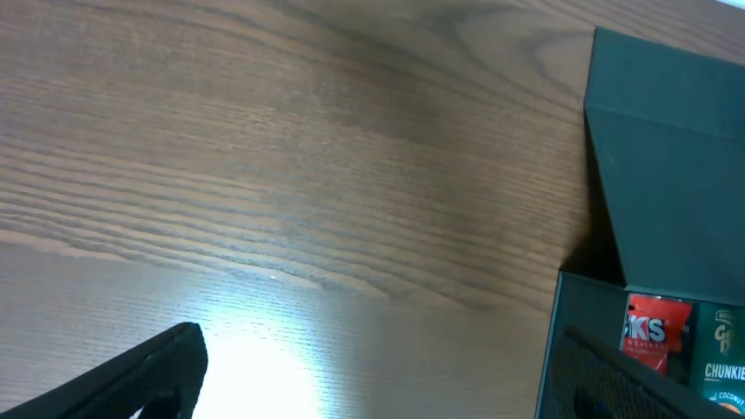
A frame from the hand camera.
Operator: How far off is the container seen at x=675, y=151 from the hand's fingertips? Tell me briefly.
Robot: My estimate: 16.3in.
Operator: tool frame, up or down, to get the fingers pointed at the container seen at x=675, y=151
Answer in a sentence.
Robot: It's down in the gripper's frame.
